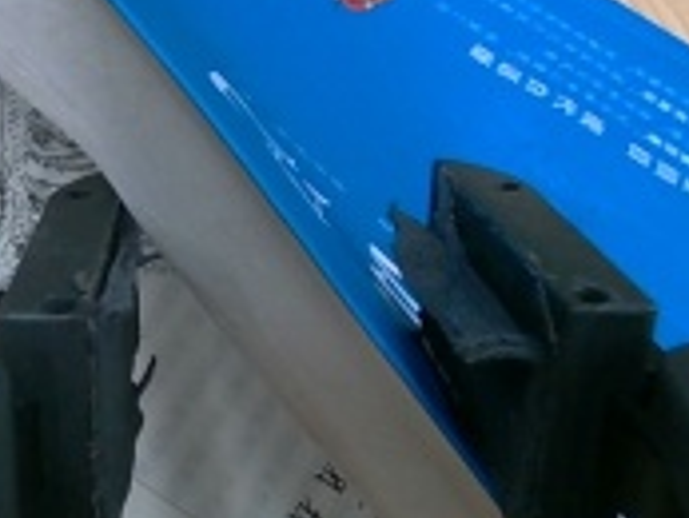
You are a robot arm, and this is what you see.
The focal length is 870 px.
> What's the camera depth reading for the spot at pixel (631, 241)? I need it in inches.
Somewhere near 6.9 inches.
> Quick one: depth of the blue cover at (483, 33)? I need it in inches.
7.4 inches.
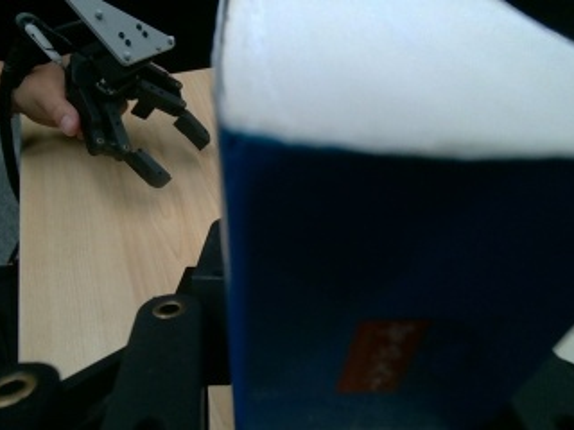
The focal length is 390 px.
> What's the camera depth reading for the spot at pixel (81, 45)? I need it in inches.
Somewhere near 12.4 inches.
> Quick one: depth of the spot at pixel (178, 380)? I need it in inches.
2.4 inches.
